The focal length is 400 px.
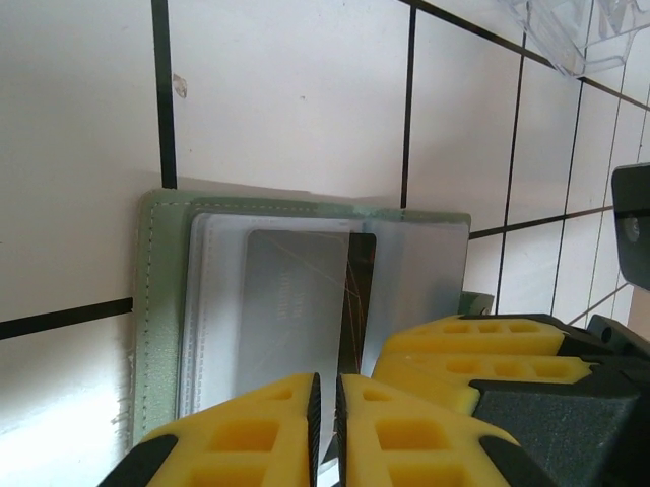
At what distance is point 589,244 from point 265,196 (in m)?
0.35

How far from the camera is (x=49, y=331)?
0.09 metres

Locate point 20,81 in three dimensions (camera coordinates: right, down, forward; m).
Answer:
(-0.062, -0.034, 0.082)

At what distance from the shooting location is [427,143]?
6.91 inches

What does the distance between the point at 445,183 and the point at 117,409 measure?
0.16 metres

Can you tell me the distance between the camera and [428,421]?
0.228ft

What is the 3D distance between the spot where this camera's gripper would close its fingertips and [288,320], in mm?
36

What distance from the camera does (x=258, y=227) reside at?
0.373 ft

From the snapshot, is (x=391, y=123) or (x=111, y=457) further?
(x=391, y=123)

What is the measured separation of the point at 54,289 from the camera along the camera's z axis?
0.09 meters

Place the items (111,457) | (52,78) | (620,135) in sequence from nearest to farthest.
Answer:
(52,78), (111,457), (620,135)

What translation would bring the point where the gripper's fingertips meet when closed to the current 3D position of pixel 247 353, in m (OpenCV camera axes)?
(-0.024, -0.002, 0.025)

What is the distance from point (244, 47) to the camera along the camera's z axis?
113 millimetres

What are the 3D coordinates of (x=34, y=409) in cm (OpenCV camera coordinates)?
(-6.7, 3.8, 9.3)

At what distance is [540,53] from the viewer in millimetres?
235

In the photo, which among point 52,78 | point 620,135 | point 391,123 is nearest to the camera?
point 52,78

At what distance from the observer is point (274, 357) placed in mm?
125

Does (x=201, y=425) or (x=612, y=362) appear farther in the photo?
(x=612, y=362)

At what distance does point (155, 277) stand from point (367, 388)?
0.190ft

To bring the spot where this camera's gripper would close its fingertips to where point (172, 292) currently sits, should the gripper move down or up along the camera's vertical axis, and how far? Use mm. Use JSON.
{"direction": "up", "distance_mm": 22}

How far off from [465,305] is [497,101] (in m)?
0.11

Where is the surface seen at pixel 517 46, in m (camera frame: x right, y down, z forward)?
(0.105, -0.108, 0.215)

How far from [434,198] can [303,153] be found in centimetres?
7.9

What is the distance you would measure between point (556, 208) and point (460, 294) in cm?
15.1

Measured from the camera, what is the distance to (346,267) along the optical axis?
0.14 m

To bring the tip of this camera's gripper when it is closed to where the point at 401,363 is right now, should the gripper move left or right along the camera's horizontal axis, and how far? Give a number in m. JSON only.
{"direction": "right", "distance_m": 0.024}

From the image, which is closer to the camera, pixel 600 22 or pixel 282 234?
pixel 282 234
